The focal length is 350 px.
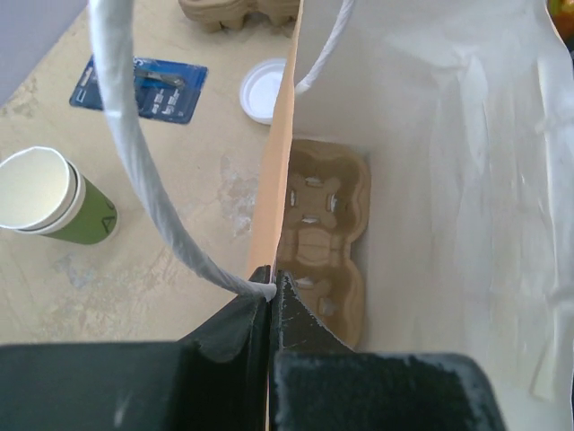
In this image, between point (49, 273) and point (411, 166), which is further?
point (49, 273)

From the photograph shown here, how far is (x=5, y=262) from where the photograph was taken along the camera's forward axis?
17.91 inches

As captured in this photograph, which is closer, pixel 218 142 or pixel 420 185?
pixel 420 185

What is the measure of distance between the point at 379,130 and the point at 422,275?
96 millimetres

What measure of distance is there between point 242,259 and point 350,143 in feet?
0.800

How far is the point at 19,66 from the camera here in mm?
538

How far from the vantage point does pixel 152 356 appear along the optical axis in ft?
0.108

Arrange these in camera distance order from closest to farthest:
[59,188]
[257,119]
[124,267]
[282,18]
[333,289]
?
[333,289], [59,188], [124,267], [257,119], [282,18]

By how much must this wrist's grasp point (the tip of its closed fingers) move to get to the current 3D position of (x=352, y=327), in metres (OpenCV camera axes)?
(0.047, 0.048, 0.082)

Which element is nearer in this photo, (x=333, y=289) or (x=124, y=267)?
(x=333, y=289)

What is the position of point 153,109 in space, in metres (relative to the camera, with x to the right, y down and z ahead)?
(-0.205, -0.160, 0.513)

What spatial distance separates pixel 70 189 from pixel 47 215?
3.1 centimetres

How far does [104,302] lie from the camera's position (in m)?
0.431

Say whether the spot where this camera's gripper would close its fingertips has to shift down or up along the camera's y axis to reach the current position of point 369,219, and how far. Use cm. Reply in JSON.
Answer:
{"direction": "up", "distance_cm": 2.4}

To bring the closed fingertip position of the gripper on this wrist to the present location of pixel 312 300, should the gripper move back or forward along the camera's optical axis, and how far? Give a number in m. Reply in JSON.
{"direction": "forward", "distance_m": 0.086}

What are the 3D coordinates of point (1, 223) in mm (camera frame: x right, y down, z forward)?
(-282, 5, 334)

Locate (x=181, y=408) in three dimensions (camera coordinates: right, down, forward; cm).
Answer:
(-1.1, 1.9, 3.5)

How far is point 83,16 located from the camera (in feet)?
1.915

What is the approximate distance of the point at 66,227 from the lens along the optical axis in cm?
36.8

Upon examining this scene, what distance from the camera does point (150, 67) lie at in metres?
0.524

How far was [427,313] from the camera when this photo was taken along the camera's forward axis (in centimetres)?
21.3

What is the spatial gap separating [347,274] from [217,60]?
43.9 centimetres

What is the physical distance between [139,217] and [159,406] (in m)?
0.474

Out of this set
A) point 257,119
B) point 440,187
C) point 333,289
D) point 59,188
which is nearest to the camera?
point 440,187

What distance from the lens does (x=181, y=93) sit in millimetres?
519

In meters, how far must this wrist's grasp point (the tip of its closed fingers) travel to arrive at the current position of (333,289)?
0.097
